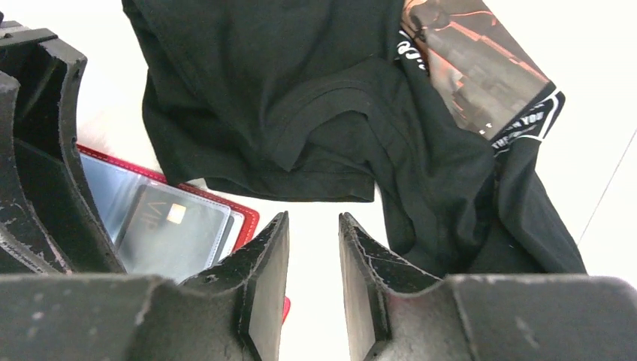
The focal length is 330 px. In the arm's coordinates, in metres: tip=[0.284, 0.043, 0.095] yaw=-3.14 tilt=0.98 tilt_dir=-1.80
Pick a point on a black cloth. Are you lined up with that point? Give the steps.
Black cloth: pixel (293, 114)
Where the gripper would land if lowered straight down: (276, 212)
Error right in the picture ≈ 0.003 m
Error up in the picture ≈ 0.062 m
Picture right, in the arm's axes = (cos(yaw), sin(yaw)) = (cos(-3.14), sin(-3.14)) = (-1.000, -0.002)
Picture up, in the arm's axes = (-sin(yaw), cos(yaw)) = (0.002, -1.000)
Move = error right · picture right + error up · picture up = 0.003 · (-1.000, -0.002) + 0.062 · (0.002, -1.000) = (-0.003, -0.062) m
Target = tip + move = (0.284, 0.043) + (-0.003, -0.062) = (0.281, -0.019) m
Length of the move = √((-0.003)² + (-0.062)²) = 0.062 m
Lined up (within 0.02 m)? 0.062 ≥ 0.02, so no
